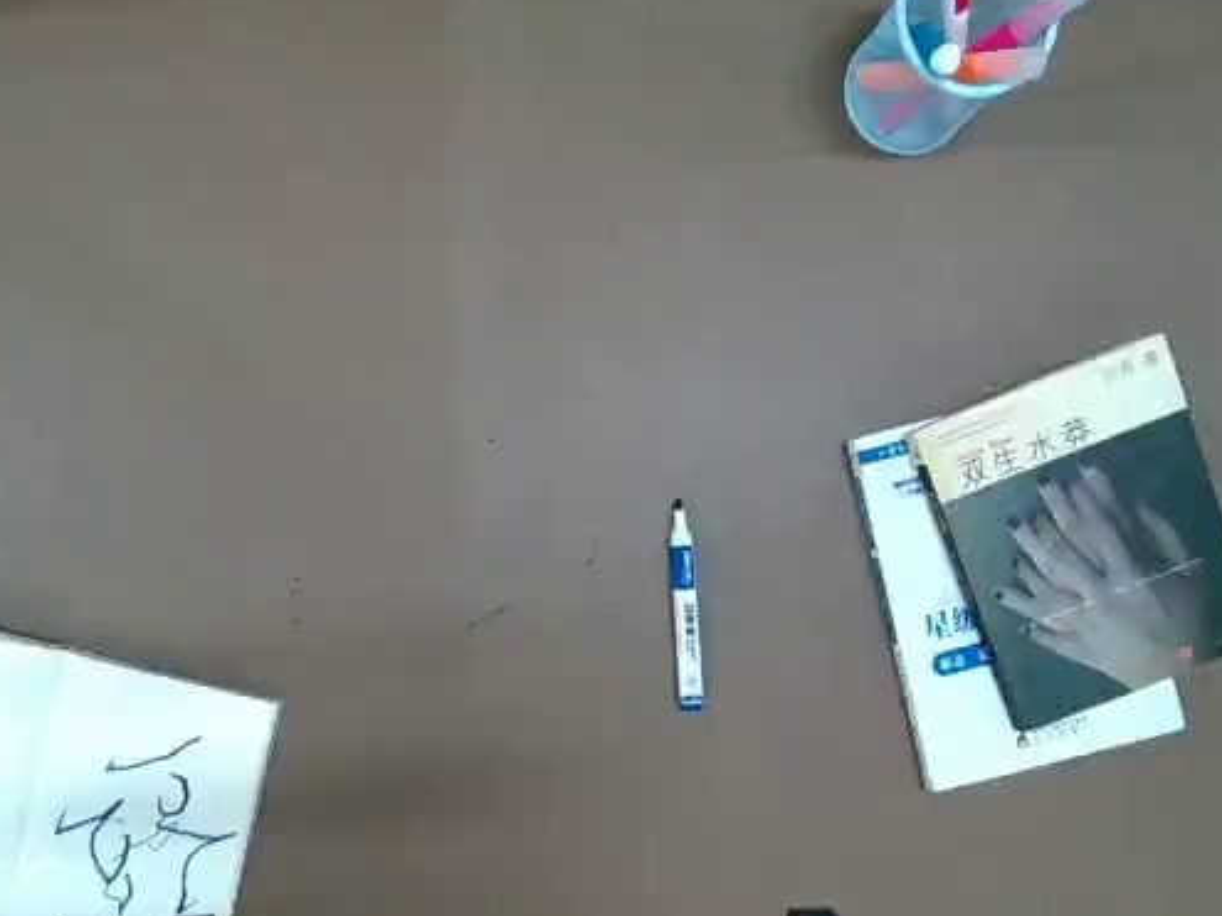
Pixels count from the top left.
Q1. Find the depth of the grey-hand book. Answer in centimeters. Digits only.
A1. 60.1

Q2. Determine the physical width of the grey-hand book. Answer in centimeters. Digits only.
A2. 16.1

Q3. From the marker near (x=687, y=608), how far is the grey-hand book near (x=1097, y=566) in centimeters? Digits only.
A3. 26.0

